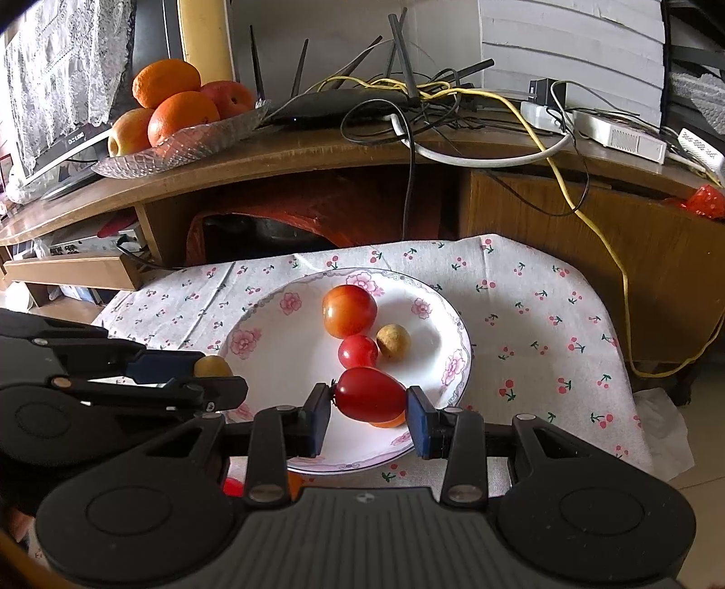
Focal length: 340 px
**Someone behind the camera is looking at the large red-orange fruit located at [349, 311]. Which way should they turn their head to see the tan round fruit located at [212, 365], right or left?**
Left

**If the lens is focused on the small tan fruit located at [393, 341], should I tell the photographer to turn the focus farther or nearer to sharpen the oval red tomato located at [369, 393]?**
Nearer

